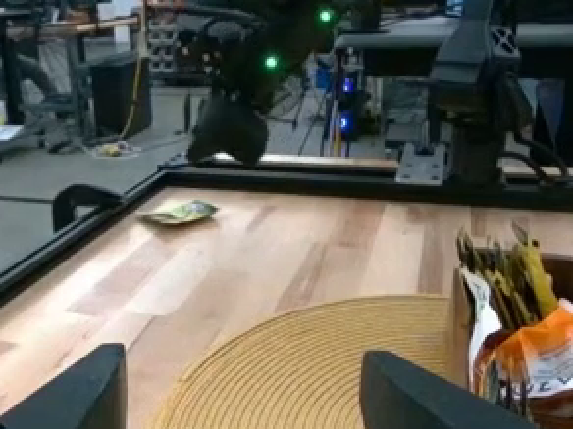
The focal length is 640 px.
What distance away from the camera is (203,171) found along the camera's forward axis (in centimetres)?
77.4

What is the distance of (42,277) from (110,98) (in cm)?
369.6

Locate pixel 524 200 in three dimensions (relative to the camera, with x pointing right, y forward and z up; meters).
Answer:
(0.245, 0.710, 0.013)

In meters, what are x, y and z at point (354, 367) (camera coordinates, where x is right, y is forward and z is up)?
(0.042, 0.411, -0.098)

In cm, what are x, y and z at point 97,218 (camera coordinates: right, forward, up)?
(-19.2, 62.6, -0.4)

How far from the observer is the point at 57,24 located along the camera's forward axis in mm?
3993

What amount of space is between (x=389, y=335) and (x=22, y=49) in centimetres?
428.6

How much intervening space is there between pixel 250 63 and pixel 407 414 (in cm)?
45.5

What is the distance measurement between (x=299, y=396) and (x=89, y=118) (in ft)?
12.686

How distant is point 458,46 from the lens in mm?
669

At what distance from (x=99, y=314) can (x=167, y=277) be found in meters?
0.080

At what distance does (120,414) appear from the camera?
92 mm

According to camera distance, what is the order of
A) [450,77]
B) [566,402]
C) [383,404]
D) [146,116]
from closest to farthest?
1. [383,404]
2. [566,402]
3. [450,77]
4. [146,116]

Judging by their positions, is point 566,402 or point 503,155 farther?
point 503,155

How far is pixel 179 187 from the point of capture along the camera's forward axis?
0.763 meters

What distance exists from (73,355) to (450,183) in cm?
47.7

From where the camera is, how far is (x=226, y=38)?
502mm

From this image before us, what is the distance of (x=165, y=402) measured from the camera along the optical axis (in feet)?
1.211

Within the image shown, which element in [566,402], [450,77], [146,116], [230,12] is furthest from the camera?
[146,116]

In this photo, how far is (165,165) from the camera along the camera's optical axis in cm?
78.3

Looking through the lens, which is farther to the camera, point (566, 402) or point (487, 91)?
point (487, 91)

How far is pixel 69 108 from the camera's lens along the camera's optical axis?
13.419 feet

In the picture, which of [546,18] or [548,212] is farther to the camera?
[546,18]
